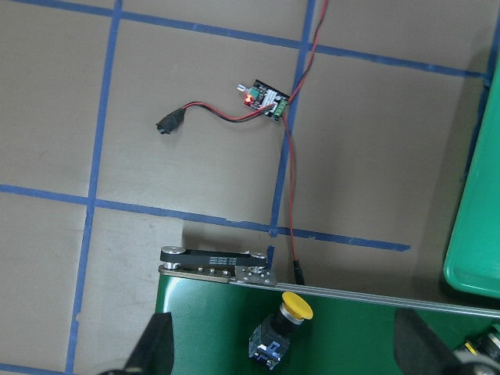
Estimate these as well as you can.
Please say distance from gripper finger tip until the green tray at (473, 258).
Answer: 42.7 cm
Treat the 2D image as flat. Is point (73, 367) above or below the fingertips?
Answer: below
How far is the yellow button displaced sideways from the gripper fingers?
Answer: right: 3.2 cm
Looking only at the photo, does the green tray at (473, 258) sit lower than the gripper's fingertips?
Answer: no
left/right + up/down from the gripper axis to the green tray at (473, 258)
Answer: right: 27.8 cm; down: 7.0 cm
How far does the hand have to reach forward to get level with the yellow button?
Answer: 21.2 cm
